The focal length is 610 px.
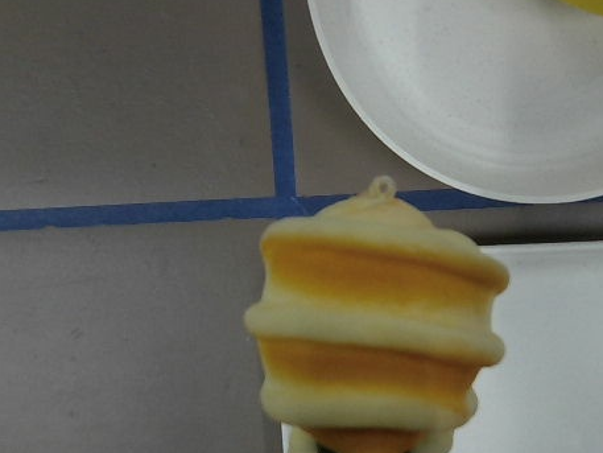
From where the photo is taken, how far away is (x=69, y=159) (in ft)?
0.96

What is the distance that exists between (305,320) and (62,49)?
0.21 meters

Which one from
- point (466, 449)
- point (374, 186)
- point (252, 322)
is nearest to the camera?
point (252, 322)

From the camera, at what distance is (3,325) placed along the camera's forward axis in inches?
12.30

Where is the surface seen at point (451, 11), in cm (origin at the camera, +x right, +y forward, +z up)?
(6.5, 26.8, 9.3)

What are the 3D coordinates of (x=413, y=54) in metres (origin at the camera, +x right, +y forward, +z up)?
(0.049, 0.271, 0.075)

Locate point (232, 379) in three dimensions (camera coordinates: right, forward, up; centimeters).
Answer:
(-3.5, 31.1, -7.8)

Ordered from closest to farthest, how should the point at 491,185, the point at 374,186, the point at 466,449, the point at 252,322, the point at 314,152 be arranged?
the point at 252,322
the point at 374,186
the point at 491,185
the point at 314,152
the point at 466,449

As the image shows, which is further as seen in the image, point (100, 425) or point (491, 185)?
point (100, 425)

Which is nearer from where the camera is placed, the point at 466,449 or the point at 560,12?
the point at 560,12

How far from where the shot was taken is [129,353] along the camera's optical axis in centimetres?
31.2

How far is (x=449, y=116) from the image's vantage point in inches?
10.81

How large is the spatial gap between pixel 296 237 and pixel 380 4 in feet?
0.55

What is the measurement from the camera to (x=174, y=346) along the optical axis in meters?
0.31

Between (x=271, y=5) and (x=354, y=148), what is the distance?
72 millimetres

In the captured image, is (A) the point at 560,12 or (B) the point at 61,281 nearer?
(A) the point at 560,12

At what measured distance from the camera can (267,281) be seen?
0.469 feet

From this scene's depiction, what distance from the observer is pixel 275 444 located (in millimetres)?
318

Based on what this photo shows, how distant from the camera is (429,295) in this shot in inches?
5.23

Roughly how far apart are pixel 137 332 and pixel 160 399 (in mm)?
38

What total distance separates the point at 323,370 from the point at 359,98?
0.499 feet

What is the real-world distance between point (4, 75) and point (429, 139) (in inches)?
7.70

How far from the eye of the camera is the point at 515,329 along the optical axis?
0.30m
